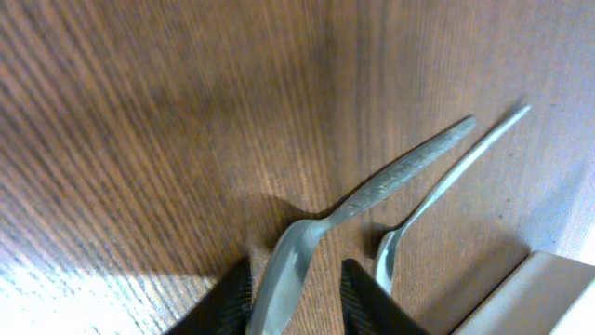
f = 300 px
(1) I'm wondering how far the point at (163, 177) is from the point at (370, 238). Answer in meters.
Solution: The straight-line distance between the point at (370, 238) and the point at (163, 177) is 0.089 m.
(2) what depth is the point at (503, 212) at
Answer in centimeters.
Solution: The range from the camera to the point at (503, 212) is 20.5 cm.
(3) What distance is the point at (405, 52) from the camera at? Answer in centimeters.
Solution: The range from the camera to the point at (405, 52) is 10.1 cm.
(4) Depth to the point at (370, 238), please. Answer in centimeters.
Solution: The point at (370, 238) lies at roughly 12.9 cm from the camera.
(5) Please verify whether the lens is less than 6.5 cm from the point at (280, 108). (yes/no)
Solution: No
